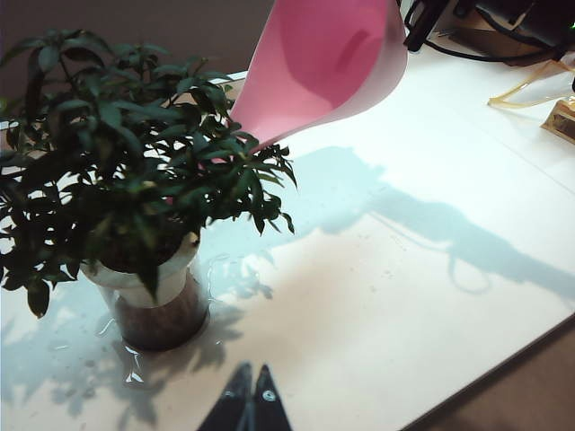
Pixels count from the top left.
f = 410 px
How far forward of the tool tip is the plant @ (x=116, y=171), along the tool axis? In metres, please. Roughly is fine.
0.15 metres
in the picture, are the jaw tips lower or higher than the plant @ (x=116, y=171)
lower
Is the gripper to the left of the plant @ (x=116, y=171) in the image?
no
